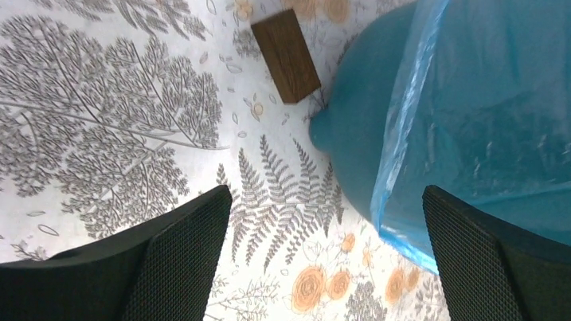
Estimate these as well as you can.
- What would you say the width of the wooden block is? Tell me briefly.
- It's about 31 millimeters across.
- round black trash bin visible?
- No.
